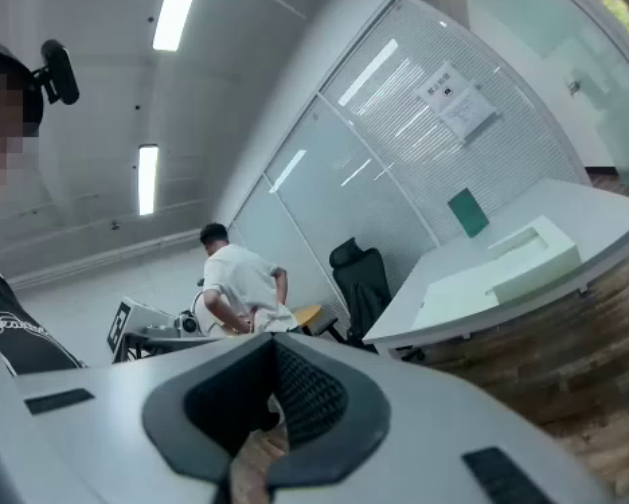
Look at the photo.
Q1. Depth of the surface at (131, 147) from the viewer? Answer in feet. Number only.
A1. 6.4

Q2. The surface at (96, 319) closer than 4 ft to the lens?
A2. no

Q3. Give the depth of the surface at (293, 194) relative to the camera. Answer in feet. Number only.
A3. 7.2

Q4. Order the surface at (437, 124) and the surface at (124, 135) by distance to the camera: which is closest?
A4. surface at (437, 124)

